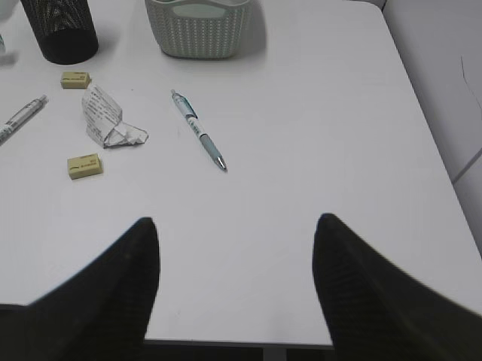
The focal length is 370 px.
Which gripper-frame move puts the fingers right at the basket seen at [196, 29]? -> Left 4.7cm, up 3.5cm, forward 42.5cm.
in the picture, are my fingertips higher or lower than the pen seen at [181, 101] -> Lower.
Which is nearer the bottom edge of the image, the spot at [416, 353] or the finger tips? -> The spot at [416, 353].
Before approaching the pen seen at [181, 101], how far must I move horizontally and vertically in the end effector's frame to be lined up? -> Left 6.7cm, down 4.9cm.
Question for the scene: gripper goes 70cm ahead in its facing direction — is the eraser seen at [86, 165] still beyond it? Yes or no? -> No.
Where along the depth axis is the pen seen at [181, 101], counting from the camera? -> 47.9cm.
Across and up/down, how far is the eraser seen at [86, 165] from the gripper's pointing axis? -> Left 16.0cm, down 9.1cm.
